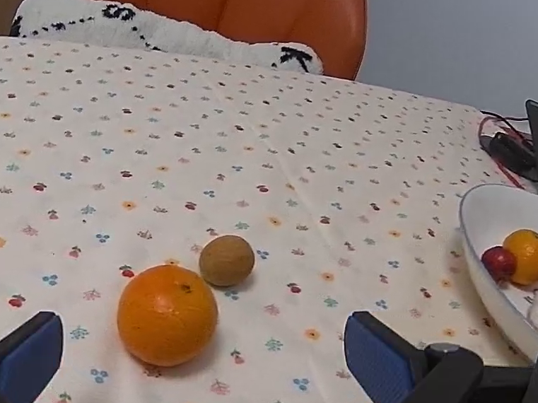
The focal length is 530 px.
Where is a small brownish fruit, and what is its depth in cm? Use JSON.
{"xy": [229, 257], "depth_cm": 25.7}
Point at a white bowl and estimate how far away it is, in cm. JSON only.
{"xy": [492, 211], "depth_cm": 35.2}
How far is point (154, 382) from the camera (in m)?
0.21
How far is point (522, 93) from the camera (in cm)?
110.2
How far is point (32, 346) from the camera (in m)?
0.12
